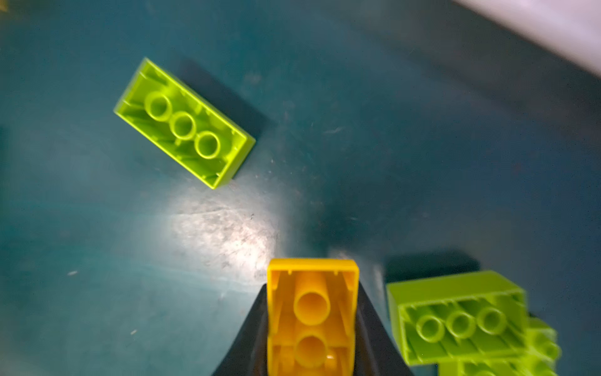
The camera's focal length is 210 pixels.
Input: What is the depth value of the surface at (310, 23), in cm?
Output: 12.6 centimeters
Input: In this image, is the surface at (99, 100) over 30 centimeters away from the camera? Reply YES or NO.
Output: NO
Input: How far is the surface at (314, 198) from where the picture was taken, in cm?
Output: 13.2 centimeters
Input: Could you estimate how far the surface at (344, 198) is from the camera, in cm?
Output: 13.2 centimeters
Input: Is the surface at (260, 20) less than 26 centimeters from the camera? Reply YES or NO.
Output: YES
Input: At what distance from the camera does the surface at (551, 268) appear, in cm?
Output: 13.0 centimeters
Input: The surface at (530, 305) closer than 6 centimeters to the lens? Reply YES or NO.
Output: NO
